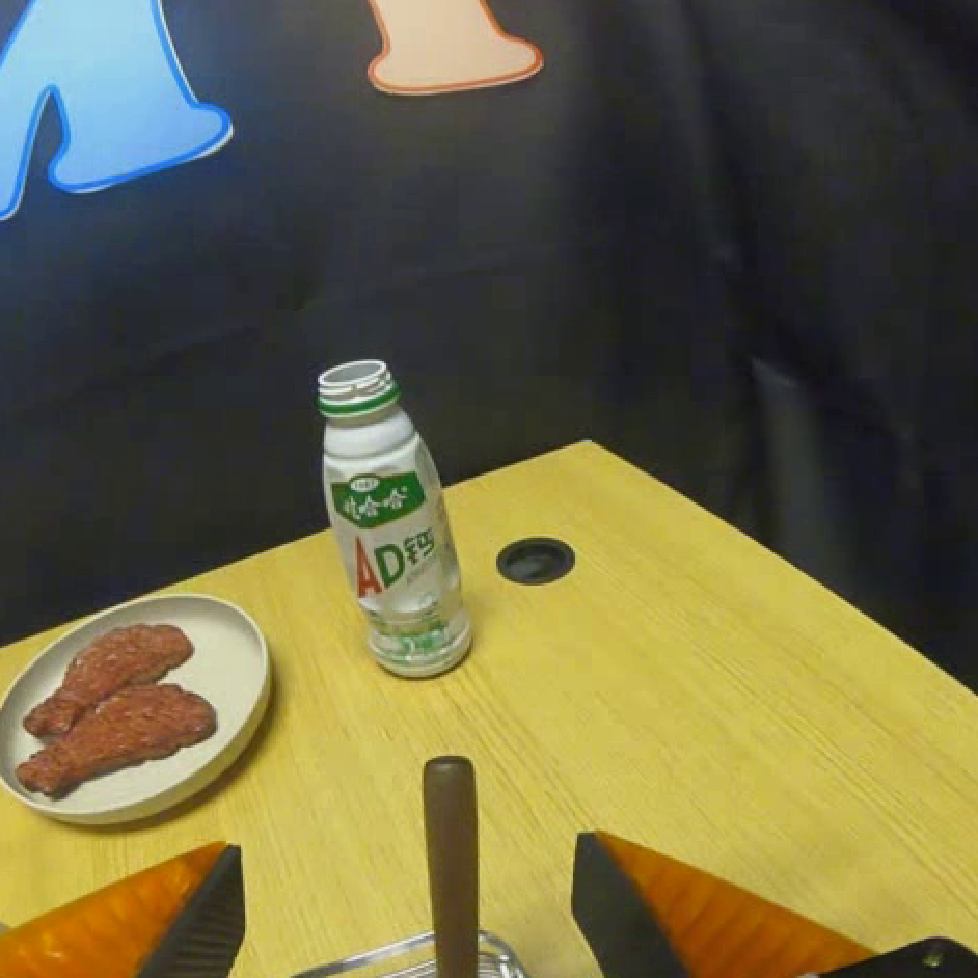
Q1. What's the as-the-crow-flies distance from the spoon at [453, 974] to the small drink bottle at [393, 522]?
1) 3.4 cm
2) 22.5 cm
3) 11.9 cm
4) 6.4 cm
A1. 2

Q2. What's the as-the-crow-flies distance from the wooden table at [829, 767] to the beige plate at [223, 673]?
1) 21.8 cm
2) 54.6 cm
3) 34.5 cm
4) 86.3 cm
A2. 3

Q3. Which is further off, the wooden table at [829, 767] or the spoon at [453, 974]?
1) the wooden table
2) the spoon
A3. 1

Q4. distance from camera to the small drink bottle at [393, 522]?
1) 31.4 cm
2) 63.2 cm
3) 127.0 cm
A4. 1

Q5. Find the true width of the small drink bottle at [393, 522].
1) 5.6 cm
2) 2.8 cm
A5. 1

